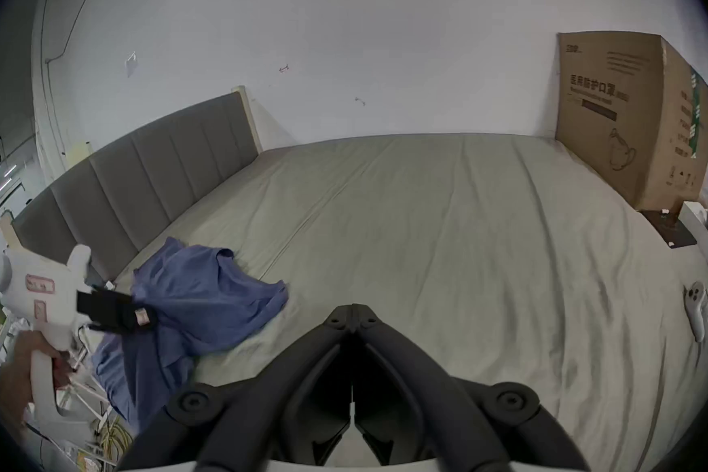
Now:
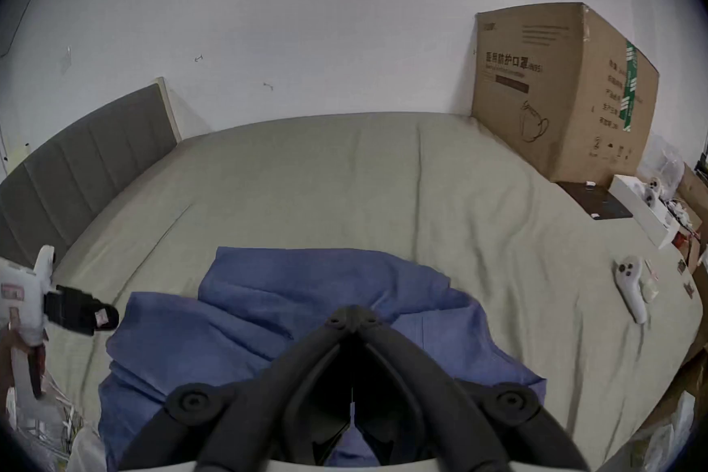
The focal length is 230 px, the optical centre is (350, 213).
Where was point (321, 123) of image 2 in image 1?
[420, 143]
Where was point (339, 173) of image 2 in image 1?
[465, 200]
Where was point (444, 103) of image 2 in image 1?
[531, 125]
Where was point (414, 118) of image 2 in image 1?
[509, 141]
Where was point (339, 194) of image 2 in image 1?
[474, 223]
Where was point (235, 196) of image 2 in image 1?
[358, 218]
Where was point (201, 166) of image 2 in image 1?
[300, 181]
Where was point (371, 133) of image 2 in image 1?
[476, 156]
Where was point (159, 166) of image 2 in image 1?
[245, 176]
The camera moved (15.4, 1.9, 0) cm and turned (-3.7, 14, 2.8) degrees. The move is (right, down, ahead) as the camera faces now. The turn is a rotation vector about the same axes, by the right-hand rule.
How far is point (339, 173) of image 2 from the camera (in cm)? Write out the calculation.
Match in image 1: (465, 200)
Lens distortion: too large to triangulate
Depth by eye: about 50.7 cm
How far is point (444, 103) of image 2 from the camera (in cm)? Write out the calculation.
Match in image 1: (531, 125)
Lens distortion: too large to triangulate
Depth by eye: about 90.7 cm
